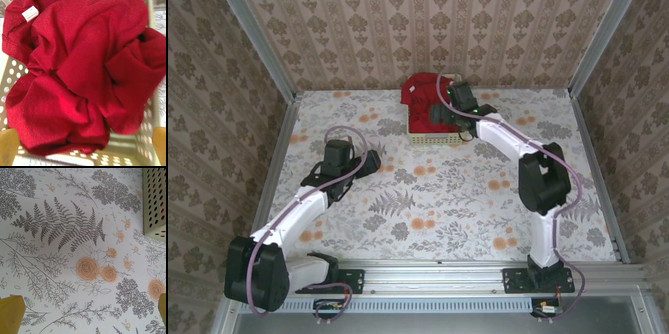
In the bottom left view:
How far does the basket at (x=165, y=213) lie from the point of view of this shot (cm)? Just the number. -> 22.9
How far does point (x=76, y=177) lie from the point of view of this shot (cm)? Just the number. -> 27.2
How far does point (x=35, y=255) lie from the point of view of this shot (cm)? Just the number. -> 20.7
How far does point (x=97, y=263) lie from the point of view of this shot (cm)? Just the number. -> 23.4
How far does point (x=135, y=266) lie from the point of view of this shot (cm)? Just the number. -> 25.5
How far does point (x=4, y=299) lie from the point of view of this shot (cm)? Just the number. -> 8.6
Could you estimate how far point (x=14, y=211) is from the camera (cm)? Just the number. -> 21.7
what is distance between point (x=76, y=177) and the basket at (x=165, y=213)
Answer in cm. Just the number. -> 18.4
